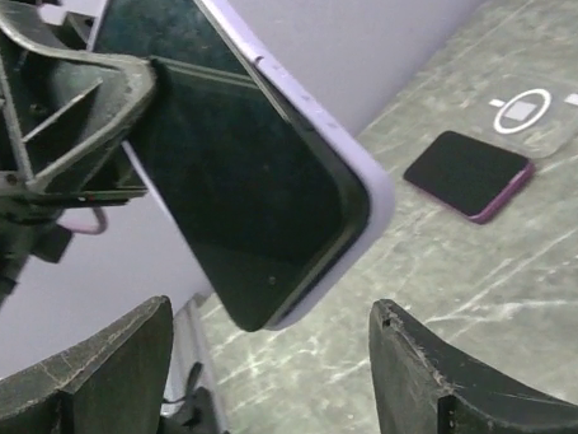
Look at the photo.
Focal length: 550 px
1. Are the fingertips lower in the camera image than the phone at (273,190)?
yes
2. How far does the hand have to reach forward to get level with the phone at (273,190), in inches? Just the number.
1.6
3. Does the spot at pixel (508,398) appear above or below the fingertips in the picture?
below
